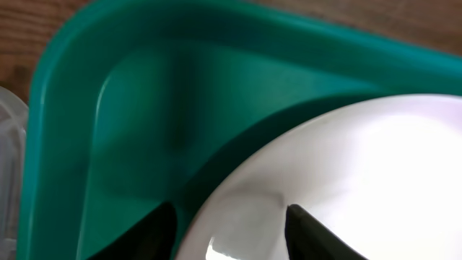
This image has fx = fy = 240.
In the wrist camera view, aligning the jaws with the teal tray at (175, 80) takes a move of 2.2 cm to the left and 4.8 cm up.
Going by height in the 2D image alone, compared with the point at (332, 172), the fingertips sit lower.
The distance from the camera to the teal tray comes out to 9.8 cm.
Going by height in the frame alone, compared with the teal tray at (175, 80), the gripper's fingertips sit lower.
